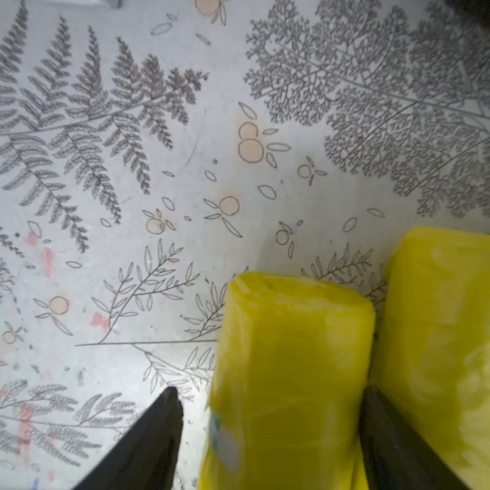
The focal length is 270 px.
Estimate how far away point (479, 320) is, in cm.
7.5
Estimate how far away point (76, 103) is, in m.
0.117
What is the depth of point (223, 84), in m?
0.116
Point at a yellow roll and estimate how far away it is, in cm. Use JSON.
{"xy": [272, 376], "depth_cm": 7.8}
